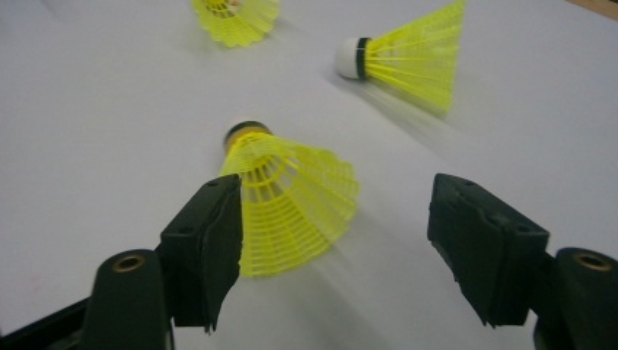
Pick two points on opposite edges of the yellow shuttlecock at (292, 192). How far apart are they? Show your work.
True size ≈ 5.9 cm
Edges: (281, 139), (306, 261)
Size in pixels = √((306 − 281)² + (261 − 139)²) = 125 px
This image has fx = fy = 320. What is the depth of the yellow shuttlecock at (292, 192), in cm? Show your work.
Depth = focal length × true size / size in pixels = 320 × 5.9 / 125 = 15.1 cm
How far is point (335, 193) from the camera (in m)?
0.16
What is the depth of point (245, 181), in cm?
16.2
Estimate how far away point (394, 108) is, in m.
0.21
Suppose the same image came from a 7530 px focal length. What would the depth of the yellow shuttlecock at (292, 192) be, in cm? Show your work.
Depth = focal length × true size / size in pixels = 7530 × 5.9 / 125 = 355.4 cm
